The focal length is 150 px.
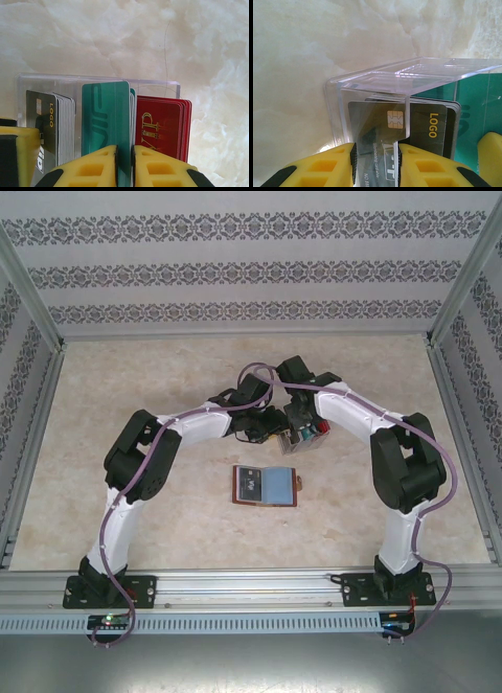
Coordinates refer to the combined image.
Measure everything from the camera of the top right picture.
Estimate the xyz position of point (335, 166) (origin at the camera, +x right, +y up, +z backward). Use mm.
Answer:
(-16, -30, -63)

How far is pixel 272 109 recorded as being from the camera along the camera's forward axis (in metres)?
0.074

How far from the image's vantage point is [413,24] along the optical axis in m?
0.126

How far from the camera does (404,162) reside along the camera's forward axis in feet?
0.224

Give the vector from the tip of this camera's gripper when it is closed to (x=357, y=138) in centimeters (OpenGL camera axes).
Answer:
(-1.2, 0.7, -0.4)

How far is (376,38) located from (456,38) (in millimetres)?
124

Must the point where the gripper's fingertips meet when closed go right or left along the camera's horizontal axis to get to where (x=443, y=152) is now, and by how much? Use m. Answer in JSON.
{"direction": "right", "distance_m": 0.037}

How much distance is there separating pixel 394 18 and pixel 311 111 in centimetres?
8.5

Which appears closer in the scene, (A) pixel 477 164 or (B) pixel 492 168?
(B) pixel 492 168

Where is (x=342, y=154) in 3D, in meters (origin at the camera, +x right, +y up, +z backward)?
(-0.016, -0.029, -0.074)

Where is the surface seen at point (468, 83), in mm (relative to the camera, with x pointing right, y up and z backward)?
(57, 7, -92)

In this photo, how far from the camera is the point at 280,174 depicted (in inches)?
2.23

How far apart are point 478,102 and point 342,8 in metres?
0.098

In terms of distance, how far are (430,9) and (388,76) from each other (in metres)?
0.078

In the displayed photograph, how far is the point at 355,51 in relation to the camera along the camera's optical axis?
97mm

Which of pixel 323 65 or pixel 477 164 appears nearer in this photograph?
pixel 323 65

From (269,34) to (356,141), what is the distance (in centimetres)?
7.3

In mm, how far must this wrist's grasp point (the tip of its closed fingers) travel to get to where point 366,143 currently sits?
7

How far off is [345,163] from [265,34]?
0.216 ft

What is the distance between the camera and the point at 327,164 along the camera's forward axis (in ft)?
0.232

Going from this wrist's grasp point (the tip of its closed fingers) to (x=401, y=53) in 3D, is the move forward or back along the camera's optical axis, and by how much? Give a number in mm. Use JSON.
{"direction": "forward", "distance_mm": 30}

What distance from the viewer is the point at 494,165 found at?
0.084 m

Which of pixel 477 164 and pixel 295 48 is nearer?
pixel 295 48

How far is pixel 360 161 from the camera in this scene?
10.2 cm

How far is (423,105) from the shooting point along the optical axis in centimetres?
7.8
